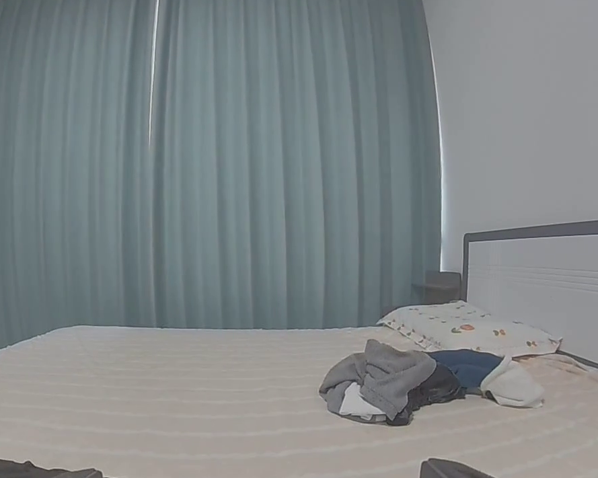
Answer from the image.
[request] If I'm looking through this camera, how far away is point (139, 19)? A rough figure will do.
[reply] Approximately 194 cm.
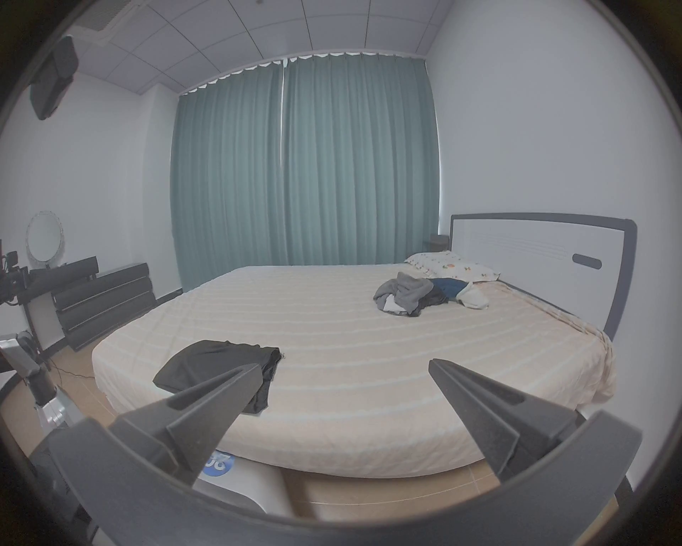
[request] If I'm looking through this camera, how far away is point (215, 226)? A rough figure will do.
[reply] Approximately 191 cm.
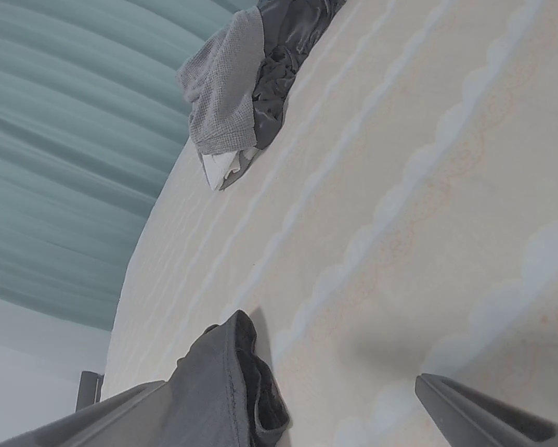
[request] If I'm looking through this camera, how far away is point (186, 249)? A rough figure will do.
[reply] Approximately 45 cm.
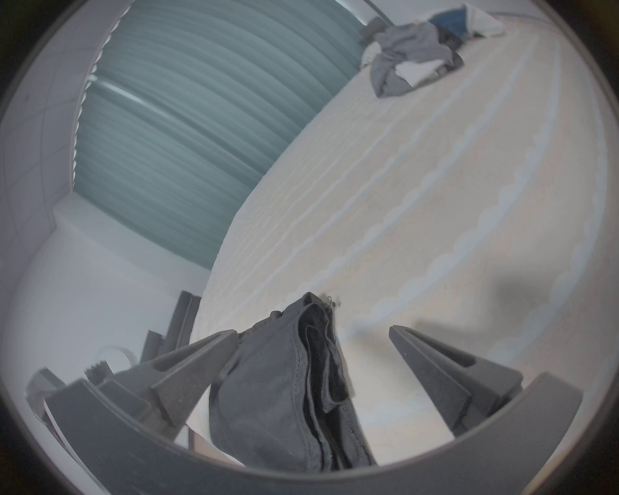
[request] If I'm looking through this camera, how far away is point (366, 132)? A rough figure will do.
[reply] Approximately 29 cm.
